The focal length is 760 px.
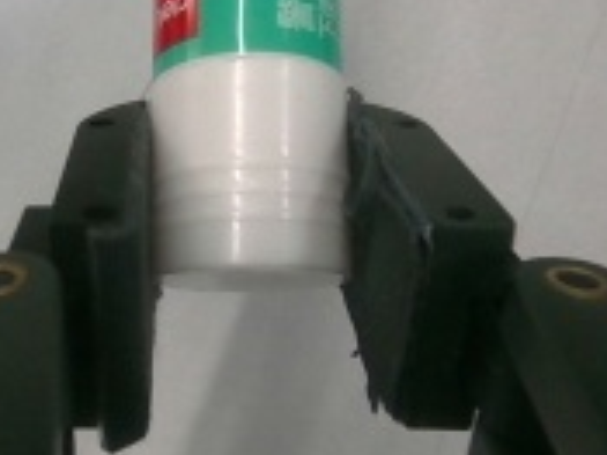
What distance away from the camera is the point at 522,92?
0.614 feet

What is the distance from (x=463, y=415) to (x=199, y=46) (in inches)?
2.16

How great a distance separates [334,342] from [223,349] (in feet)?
0.078

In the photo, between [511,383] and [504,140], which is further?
[504,140]

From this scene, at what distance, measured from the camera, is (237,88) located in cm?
9.3

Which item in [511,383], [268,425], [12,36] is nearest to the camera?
[511,383]

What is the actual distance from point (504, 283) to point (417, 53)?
0.114 meters

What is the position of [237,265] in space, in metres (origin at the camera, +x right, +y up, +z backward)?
(-0.008, -0.005, -0.090)

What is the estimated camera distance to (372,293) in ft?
0.309

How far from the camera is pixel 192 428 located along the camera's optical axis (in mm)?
155

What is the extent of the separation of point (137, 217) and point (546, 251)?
0.119 meters

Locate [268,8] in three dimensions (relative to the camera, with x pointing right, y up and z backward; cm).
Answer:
(-0.5, 2.7, -9.5)

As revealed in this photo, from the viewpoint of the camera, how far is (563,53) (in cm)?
19.1

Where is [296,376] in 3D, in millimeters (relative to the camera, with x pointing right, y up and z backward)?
(-2, -32, -161)

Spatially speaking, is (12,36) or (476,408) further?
(12,36)

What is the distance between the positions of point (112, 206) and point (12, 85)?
0.372ft

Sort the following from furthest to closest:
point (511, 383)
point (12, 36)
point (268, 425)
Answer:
1. point (12, 36)
2. point (268, 425)
3. point (511, 383)

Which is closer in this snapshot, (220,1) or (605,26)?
(220,1)

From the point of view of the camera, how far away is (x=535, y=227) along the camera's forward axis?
6.95 inches

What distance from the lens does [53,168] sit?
0.559 ft

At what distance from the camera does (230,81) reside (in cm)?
9.3

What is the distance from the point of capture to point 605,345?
2.89 inches
